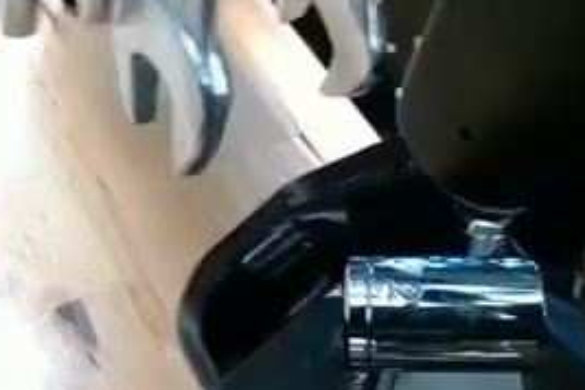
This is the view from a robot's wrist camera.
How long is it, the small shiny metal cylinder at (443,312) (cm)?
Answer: close to 2.7 cm
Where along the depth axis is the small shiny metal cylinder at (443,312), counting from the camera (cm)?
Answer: It's roughly 9.7 cm from the lens.
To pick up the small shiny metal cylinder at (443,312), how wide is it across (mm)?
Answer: About 16 mm, judging by the image.
